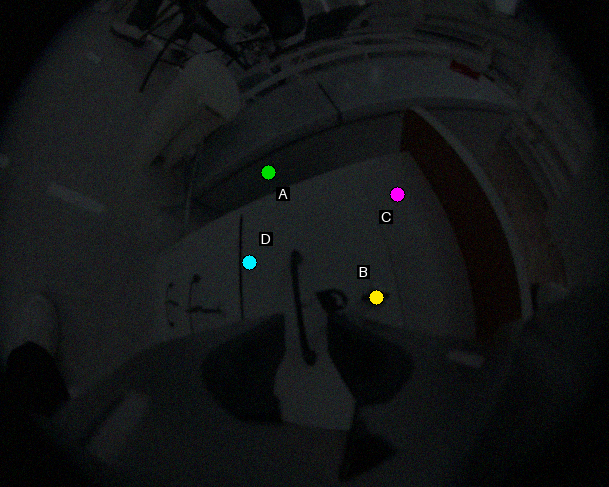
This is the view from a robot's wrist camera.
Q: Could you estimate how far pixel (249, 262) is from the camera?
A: ~18.3 cm
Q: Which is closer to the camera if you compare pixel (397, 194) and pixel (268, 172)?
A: pixel (397, 194)
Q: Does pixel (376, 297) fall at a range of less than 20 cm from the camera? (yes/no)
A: yes
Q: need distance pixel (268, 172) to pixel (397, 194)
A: ~46.0 cm
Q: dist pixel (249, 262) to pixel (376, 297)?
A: ~15.4 cm
